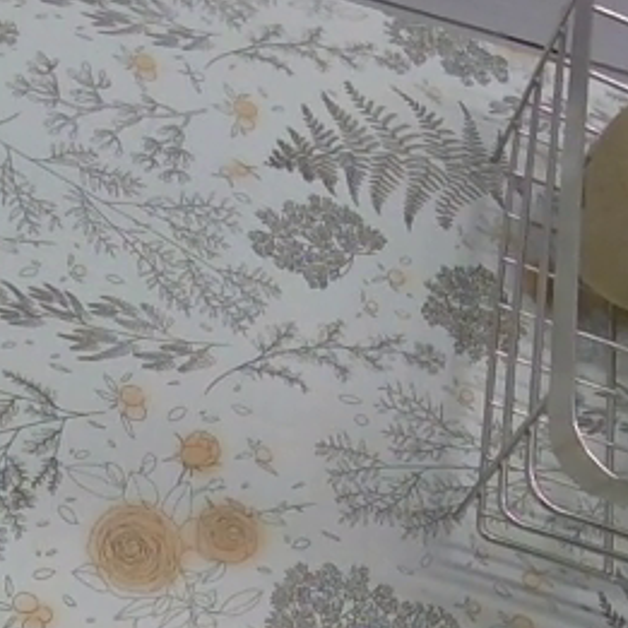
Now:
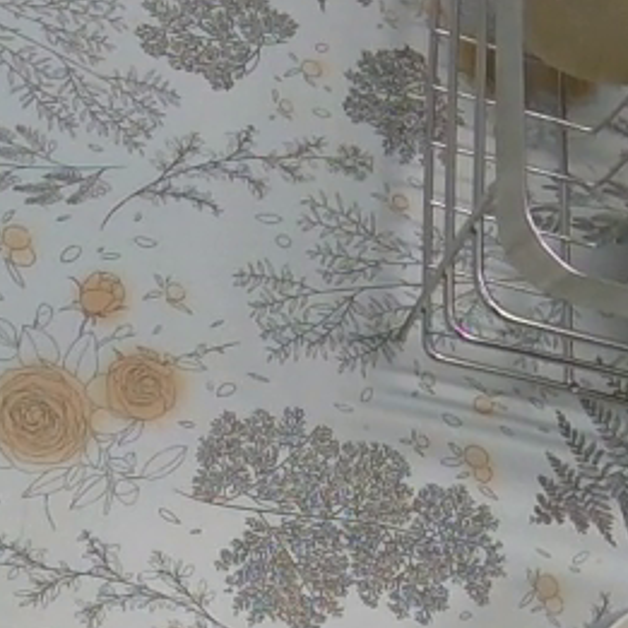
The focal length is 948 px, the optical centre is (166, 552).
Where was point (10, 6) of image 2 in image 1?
[145, 206]
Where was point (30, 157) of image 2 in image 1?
[149, 330]
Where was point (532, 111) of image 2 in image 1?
[585, 332]
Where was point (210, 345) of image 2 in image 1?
[290, 503]
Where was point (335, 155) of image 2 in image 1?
[412, 351]
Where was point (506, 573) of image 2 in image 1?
out of view
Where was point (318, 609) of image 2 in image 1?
out of view
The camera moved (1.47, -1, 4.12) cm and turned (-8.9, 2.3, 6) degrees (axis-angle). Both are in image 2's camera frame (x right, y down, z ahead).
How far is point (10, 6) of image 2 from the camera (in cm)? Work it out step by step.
Same point in image 1: (145, 206)
Lens distortion: too large to triangulate
Depth by eye ≈ 38.2 cm
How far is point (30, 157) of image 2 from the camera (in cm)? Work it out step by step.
Same point in image 1: (149, 330)
Lens distortion: small
With the camera's turn undone = (149, 330) rotated by (8.9, -2.3, -6) degrees = (77, 172)
Disparity in x = 77 − 30 = 47 px
Pixels from centre = 77 − 166 = -89 px
Depth = (focal length × move right − pixels from centre × move ahead) / disparity = (948 × 1.47 − (-89) × 4.12) / 47 = (1393.56 − (-366.68)) / 47 = 1760.24 / 47 = 37.5 cm
